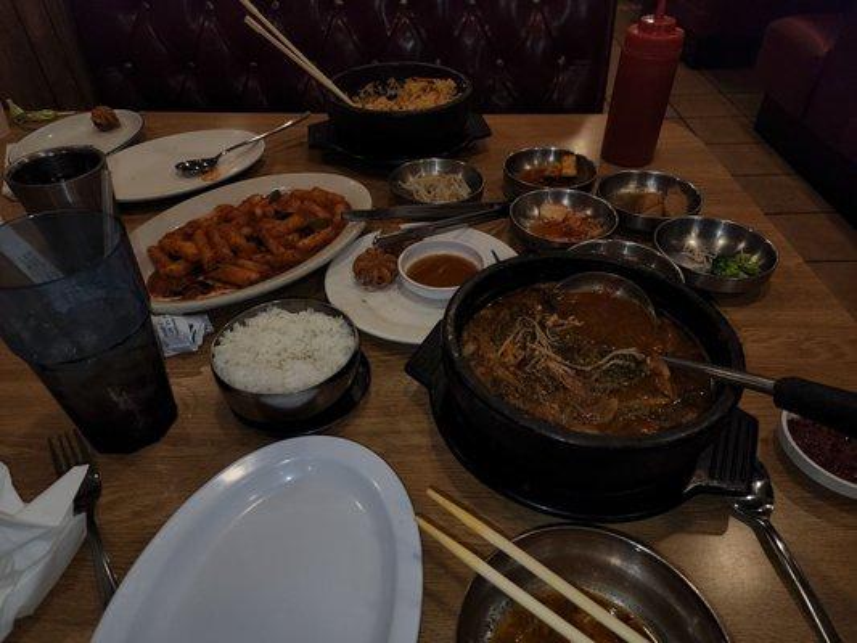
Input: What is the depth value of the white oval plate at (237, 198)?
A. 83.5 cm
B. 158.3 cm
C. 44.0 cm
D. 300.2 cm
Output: A.
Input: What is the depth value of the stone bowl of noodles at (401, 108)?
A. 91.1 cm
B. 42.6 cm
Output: A.
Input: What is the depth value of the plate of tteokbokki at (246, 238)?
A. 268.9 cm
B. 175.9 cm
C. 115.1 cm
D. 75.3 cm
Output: D.
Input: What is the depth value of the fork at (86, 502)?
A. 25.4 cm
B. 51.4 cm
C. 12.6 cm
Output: B.
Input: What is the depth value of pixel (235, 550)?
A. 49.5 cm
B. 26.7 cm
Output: A.
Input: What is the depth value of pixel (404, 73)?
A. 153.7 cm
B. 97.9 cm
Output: B.
